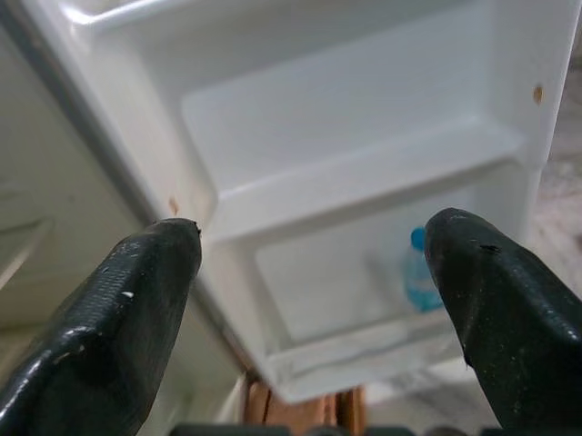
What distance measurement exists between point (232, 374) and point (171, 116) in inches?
18.16

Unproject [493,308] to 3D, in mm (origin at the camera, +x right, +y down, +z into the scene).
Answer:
(39, 18, 72)

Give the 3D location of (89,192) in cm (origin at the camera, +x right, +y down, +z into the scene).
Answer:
(-21.6, -2.6, 39.5)

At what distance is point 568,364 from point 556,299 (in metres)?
0.01

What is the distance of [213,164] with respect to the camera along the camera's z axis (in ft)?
1.42

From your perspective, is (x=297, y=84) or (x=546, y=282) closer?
(x=546, y=282)

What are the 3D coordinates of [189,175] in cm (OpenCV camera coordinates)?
(-11.6, -4.6, 41.8)

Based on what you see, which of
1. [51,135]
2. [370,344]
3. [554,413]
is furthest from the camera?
[370,344]

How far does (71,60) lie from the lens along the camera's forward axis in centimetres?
30.7

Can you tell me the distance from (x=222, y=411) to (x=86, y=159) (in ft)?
1.67

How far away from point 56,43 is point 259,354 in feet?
1.61

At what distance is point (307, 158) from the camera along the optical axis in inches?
17.75

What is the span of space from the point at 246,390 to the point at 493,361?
2.265ft

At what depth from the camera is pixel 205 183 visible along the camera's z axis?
17.21 inches

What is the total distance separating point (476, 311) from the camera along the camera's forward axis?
0.08 meters

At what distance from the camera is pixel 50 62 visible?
310 mm

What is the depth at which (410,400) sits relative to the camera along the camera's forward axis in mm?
846

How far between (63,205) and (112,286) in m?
0.41

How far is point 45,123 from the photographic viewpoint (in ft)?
1.13

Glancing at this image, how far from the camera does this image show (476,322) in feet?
0.26

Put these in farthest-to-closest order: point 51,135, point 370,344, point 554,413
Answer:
point 370,344
point 51,135
point 554,413

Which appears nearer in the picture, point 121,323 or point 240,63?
point 121,323

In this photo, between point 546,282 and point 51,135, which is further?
point 51,135
